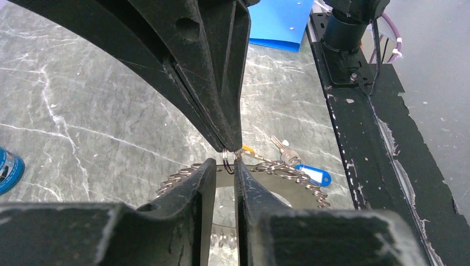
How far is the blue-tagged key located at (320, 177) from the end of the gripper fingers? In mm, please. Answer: 201mm
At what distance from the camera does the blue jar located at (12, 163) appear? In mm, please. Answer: 320mm
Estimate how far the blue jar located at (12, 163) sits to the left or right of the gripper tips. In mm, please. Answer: Left by 295mm
